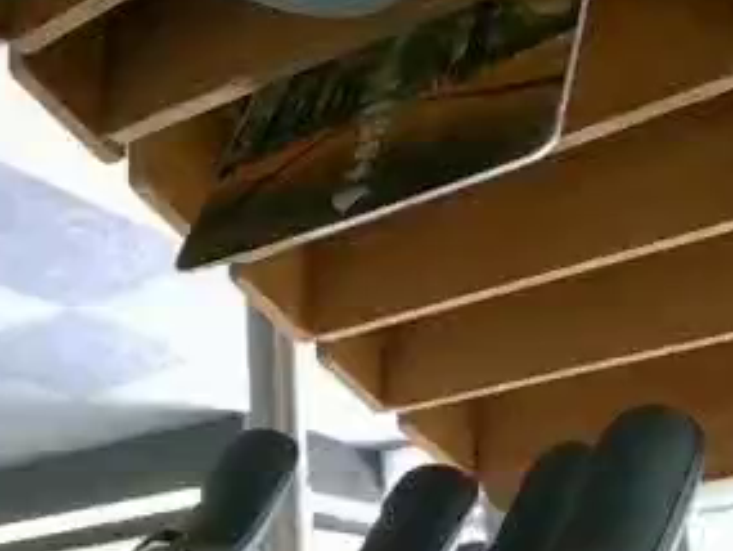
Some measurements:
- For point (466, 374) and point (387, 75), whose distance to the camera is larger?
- My answer is point (466, 374).
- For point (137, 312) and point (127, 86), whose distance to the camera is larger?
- My answer is point (137, 312).
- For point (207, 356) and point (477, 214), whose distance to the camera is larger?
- My answer is point (207, 356).
